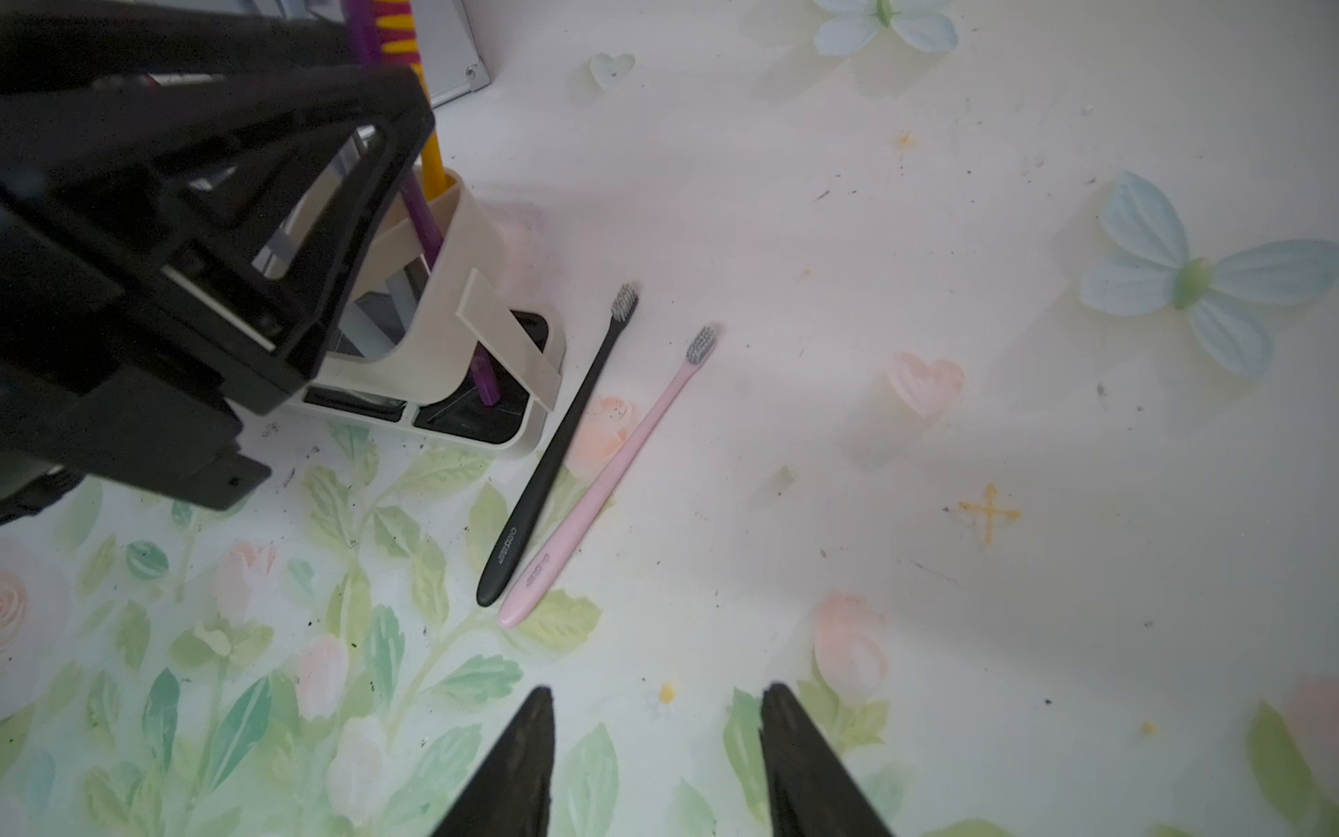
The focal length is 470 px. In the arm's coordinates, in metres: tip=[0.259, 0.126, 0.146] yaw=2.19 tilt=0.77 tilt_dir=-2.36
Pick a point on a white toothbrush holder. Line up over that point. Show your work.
White toothbrush holder: pixel (465, 340)
Spot straight below the gripper: (705, 636)
Gap right in the image ≈ -0.089 m
Gap up in the image ≈ 0.110 m
Image right, in the arm's axes = (cos(yaw), sin(yaw)) = (cos(2.19), sin(2.19)) = (-0.580, 0.814)
Image up, in the arm's axes = (-sin(yaw), cos(yaw)) = (-0.814, -0.580)
Move = gap right × image right + gap up × image up = -0.089 × (-0.580, 0.814) + 0.110 × (-0.814, -0.580) = (-0.038, -0.136) m
Target = tip + move = (0.259, 0.126) + (-0.038, -0.136) = (0.221, -0.010) m
Distance to move = √((-0.038)² + (-0.136)²) = 0.141 m
Lined up already (within 0.02 m)? 0.141 ≥ 0.02, so no
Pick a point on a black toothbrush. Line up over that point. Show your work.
Black toothbrush: pixel (559, 448)
Spot straight below the gripper: (705, 636)
Gap right in the image ≈ -0.079 m
Gap up in the image ≈ 0.091 m
Image right, in the arm's axes = (cos(yaw), sin(yaw)) = (cos(2.19), sin(2.19)) = (-0.580, 0.814)
Image up, in the arm's axes = (-sin(yaw), cos(yaw)) = (-0.814, -0.580)
Move = gap right × image right + gap up × image up = -0.079 × (-0.580, 0.814) + 0.091 × (-0.814, -0.580) = (-0.028, -0.117) m
Target = tip + move = (0.259, 0.126) + (-0.028, -0.117) = (0.231, 0.009) m
Distance to move = √((-0.028)² + (-0.117)²) = 0.120 m
Lined up already (within 0.02 m)? 0.120 ≥ 0.02, so no
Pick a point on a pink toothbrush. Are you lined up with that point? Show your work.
Pink toothbrush: pixel (601, 486)
Spot straight below the gripper: (705, 636)
Gap right in the image ≈ -0.055 m
Gap up in the image ≈ 0.070 m
Image right, in the arm's axes = (cos(yaw), sin(yaw)) = (cos(2.19), sin(2.19)) = (-0.580, 0.814)
Image up, in the arm's axes = (-sin(yaw), cos(yaw)) = (-0.814, -0.580)
Move = gap right × image right + gap up × image up = -0.055 × (-0.580, 0.814) + 0.070 × (-0.814, -0.580) = (-0.025, -0.085) m
Target = tip + move = (0.259, 0.126) + (-0.025, -0.085) = (0.234, 0.041) m
Distance to move = √((-0.025)² + (-0.085)²) = 0.089 m
Lined up (within 0.02 m)? 0.089 ≥ 0.02, so no
